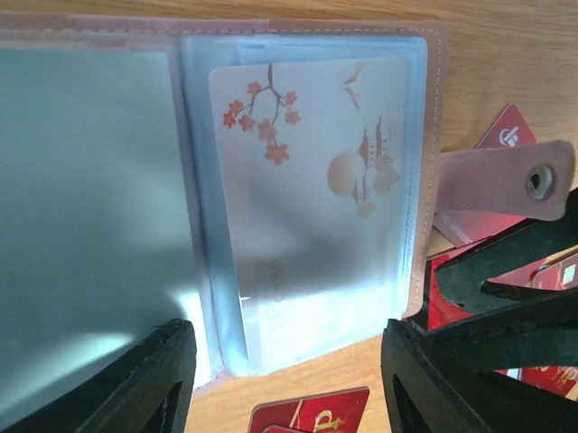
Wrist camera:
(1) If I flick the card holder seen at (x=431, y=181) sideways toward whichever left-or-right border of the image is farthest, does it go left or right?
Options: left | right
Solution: left
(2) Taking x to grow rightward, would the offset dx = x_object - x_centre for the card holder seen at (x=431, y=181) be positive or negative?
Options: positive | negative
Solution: positive
